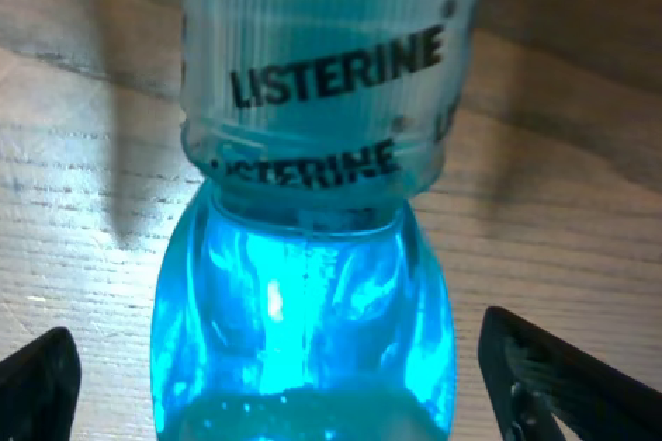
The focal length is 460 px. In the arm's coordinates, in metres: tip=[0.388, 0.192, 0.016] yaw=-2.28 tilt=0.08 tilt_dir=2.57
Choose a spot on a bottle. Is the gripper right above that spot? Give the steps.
Bottle: pixel (304, 337)
Spot straight below the gripper: (263, 356)
Error right in the picture ≈ 0.007 m
Error up in the picture ≈ 0.015 m
Picture right, in the arm's axes = (cos(yaw), sin(yaw)) = (cos(-2.28), sin(-2.28)) = (-0.651, -0.759)
Picture up, in the arm's axes = (-sin(yaw), cos(yaw)) = (0.759, -0.651)
Move = error right · picture right + error up · picture up = 0.007 · (-0.651, -0.759) + 0.015 · (0.759, -0.651) = (0.007, -0.015) m
Goal = tip + move = (0.388, 0.192) + (0.007, -0.015) = (0.395, 0.177) m
Length of the move = √(0.007² + (-0.015)²) = 0.017 m
Lined up (within 0.02 m)? 0.017 < 0.02, so yes
